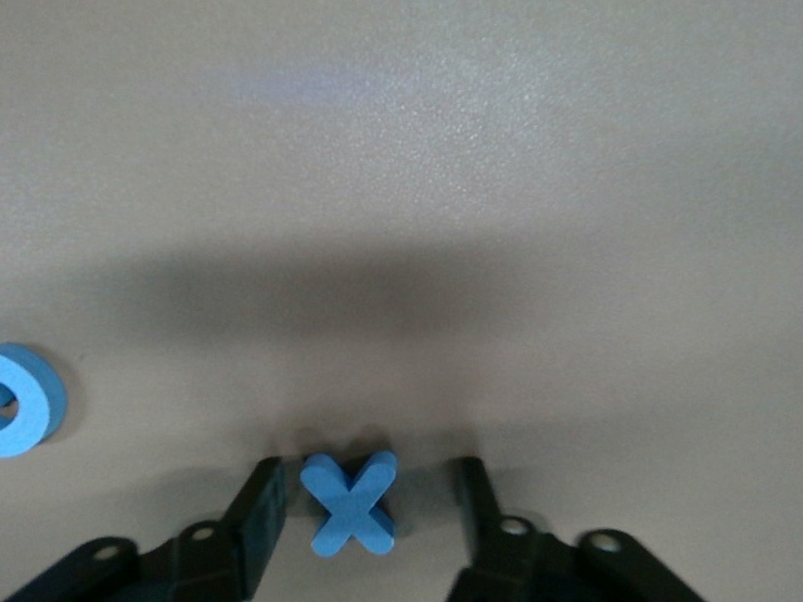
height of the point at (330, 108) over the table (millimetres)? approximately 0 mm
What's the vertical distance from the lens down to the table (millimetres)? approximately 140 mm
